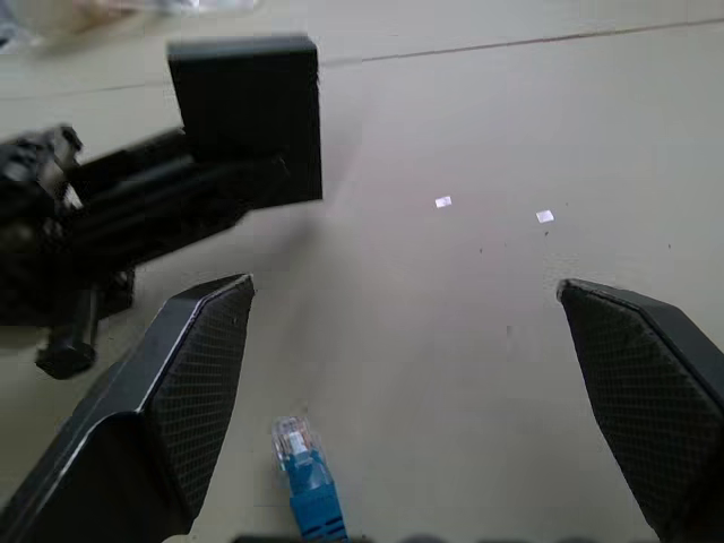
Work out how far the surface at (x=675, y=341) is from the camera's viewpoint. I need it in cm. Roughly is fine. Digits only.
7

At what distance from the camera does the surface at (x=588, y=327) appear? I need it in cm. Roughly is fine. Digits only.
9

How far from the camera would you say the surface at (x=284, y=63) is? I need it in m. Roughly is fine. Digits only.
0.14

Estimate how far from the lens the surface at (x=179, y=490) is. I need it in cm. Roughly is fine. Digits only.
6

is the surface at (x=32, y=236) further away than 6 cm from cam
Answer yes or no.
yes

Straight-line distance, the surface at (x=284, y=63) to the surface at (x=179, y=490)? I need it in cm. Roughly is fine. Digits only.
12

